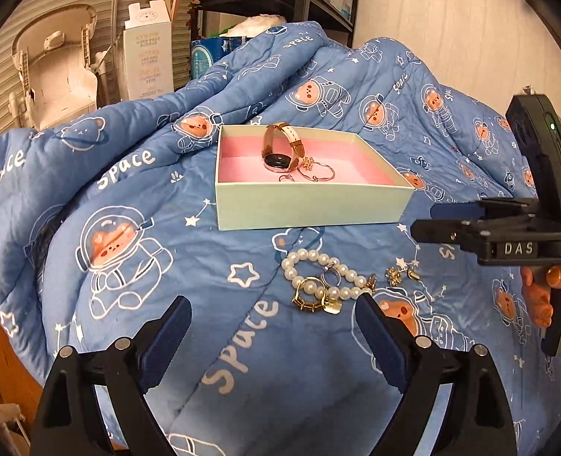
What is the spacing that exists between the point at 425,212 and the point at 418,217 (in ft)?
0.074

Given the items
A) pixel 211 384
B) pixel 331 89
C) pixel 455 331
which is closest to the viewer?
pixel 211 384

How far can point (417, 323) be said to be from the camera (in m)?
0.147

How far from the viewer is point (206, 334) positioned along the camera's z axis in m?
0.125

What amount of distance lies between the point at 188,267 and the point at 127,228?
0.243 ft

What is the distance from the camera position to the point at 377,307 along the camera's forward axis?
0.309 feet

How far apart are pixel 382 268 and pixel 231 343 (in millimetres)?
143

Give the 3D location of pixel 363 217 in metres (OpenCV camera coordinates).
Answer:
(0.085, -0.011, 0.222)

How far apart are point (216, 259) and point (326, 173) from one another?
0.198 meters

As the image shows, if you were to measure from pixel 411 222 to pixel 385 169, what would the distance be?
0.072 m

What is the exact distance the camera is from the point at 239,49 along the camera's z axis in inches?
14.32

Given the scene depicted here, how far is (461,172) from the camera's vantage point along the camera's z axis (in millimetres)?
399

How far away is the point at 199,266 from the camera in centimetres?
16.1

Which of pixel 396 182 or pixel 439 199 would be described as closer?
pixel 396 182

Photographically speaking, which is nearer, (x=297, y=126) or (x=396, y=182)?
(x=396, y=182)

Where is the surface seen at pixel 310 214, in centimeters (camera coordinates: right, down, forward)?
(2.7, -1.3, 20.5)

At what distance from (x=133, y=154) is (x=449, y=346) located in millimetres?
365

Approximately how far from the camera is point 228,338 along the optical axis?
0.414ft

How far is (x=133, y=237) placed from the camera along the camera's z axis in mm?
163

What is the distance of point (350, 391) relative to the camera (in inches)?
4.21

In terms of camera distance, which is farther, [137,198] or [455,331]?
[137,198]

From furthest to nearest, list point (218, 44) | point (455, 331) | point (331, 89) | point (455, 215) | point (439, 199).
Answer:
1. point (218, 44)
2. point (331, 89)
3. point (439, 199)
4. point (455, 215)
5. point (455, 331)

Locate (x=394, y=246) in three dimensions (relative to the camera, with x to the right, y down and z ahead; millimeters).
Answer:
(117, 18, 211)
